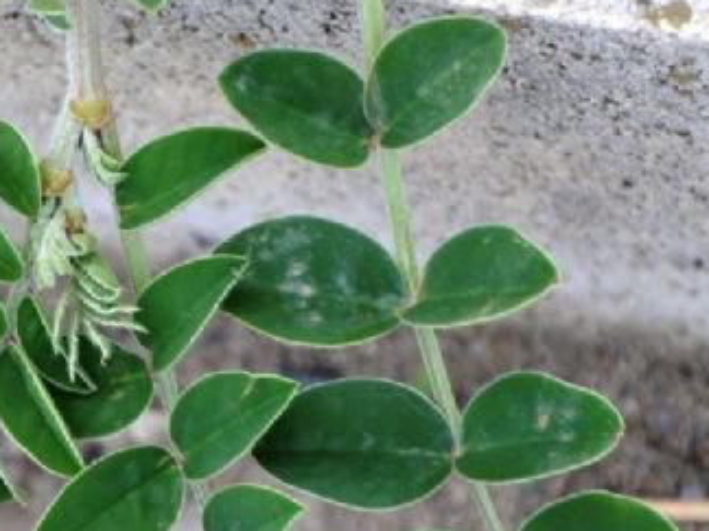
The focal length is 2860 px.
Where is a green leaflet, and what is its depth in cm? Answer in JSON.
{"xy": [359, 444], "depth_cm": 34.9}
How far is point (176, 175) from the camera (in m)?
0.336
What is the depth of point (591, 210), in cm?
45.1
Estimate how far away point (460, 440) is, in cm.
34.9
